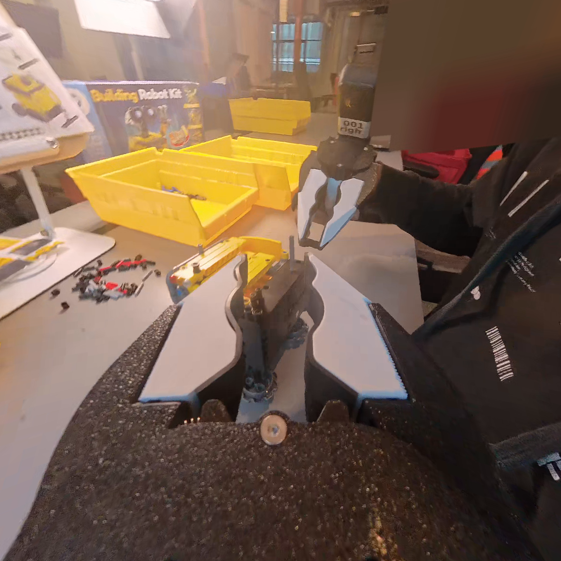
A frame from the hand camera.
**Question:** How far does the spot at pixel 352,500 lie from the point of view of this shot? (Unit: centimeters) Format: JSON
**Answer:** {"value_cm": 4.2}

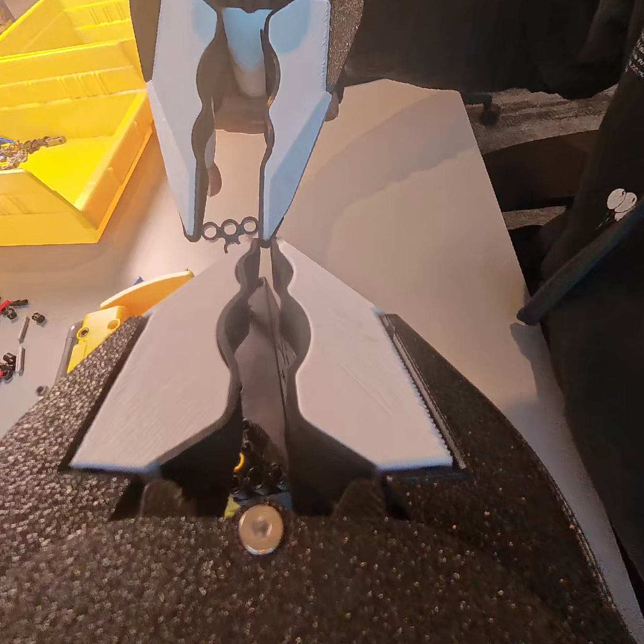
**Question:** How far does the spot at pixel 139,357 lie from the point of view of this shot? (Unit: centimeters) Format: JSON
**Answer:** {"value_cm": 8.1}

